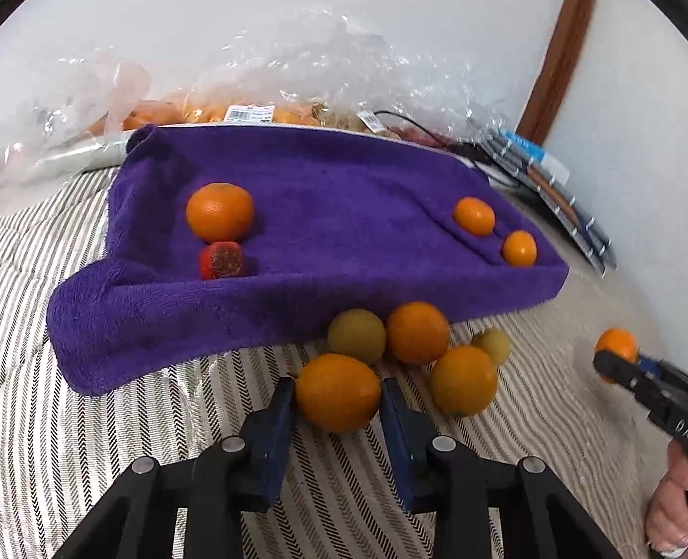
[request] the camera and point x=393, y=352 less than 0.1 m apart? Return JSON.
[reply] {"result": false}
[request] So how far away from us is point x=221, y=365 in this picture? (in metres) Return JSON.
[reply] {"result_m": 0.124}
